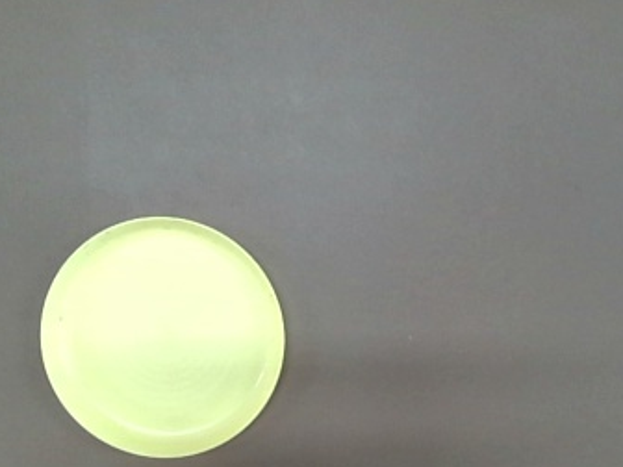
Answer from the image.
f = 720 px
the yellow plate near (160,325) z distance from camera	22.0 inches
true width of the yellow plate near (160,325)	7.4 inches
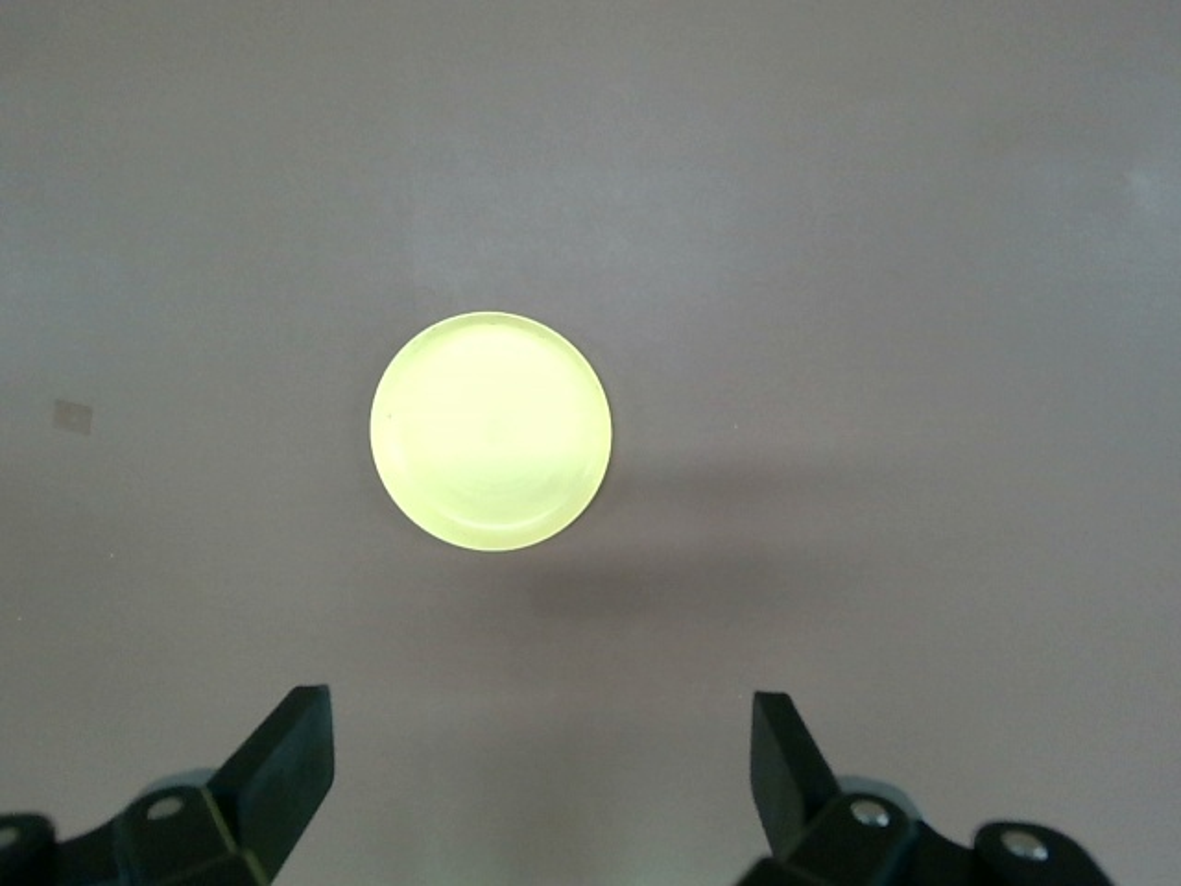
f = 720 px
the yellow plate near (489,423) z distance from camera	22.2 inches
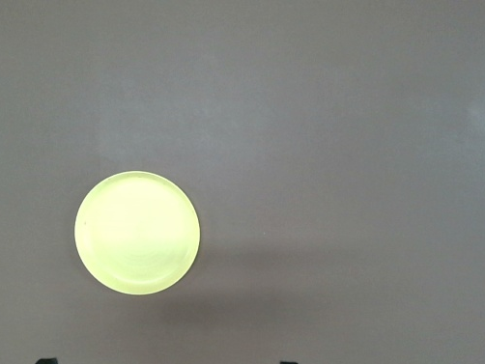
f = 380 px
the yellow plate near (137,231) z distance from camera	22.5 inches
